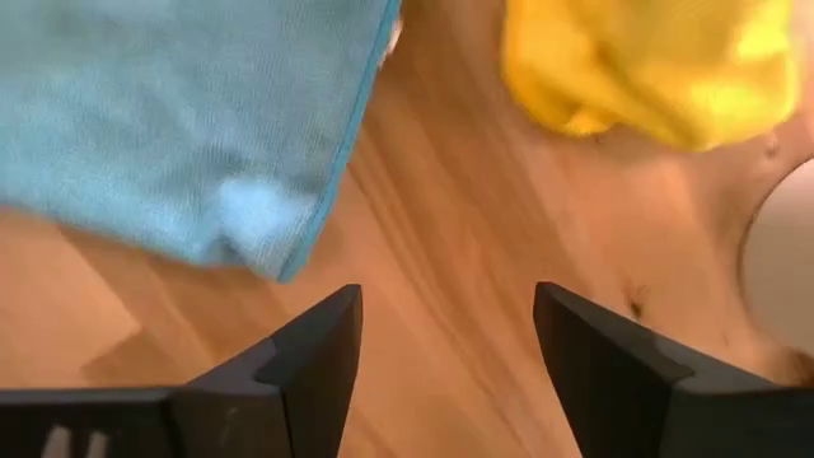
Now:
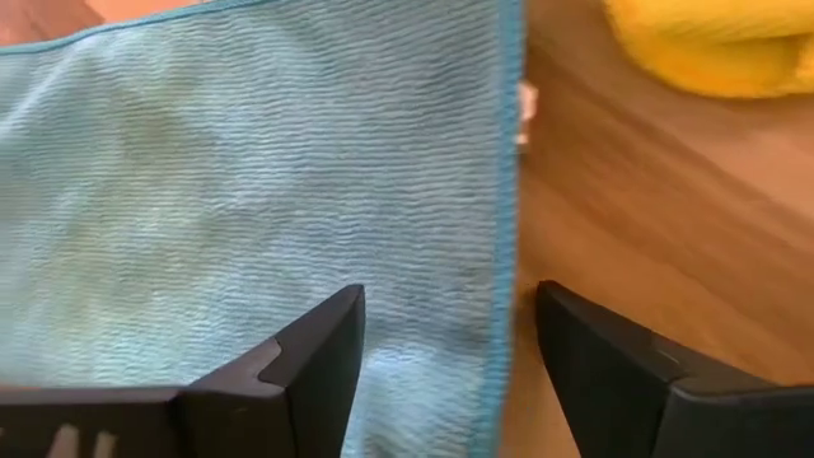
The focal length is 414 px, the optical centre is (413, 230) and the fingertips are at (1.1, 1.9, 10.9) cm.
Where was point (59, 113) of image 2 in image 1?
out of view
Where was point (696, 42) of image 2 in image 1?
[533, 78]
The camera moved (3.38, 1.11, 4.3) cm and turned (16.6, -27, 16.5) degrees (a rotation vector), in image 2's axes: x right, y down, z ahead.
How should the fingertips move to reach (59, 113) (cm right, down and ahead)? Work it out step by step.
In image 1: out of view, so can't triangulate
Estimated depth ≈ 16.5 cm
Right of the camera ≈ -14.3 cm
Down from the camera ≈ -4.7 cm
Offset = (right, down, depth) − fingertips = (-14.3, -4.7, 16.5) − (1.1, 1.9, 10.9) = (-15.4, -6.6, 5.6) cm
Is that point where the fingertips would close? no
